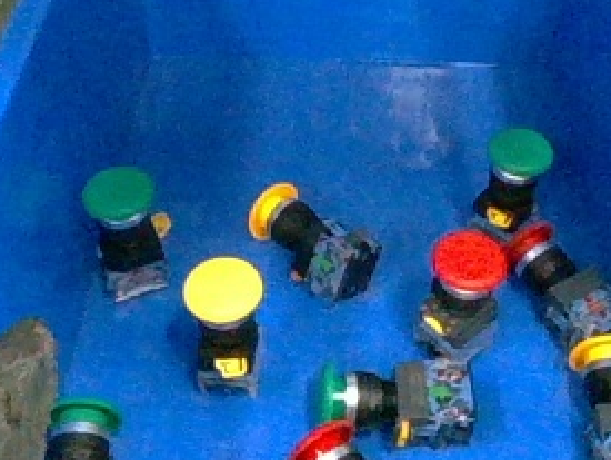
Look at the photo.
> From the camera's viewpoint, is point 132,230 closer in than point 405,214?
[A] Yes
[B] No
[A]
> Which one is less deep in the scene, point 567,401 or point 443,214?
[A] point 443,214
[B] point 567,401
[B]
> Which is the closer of the two, point 272,201 or point 429,458?
[A] point 272,201
[B] point 429,458
[B]
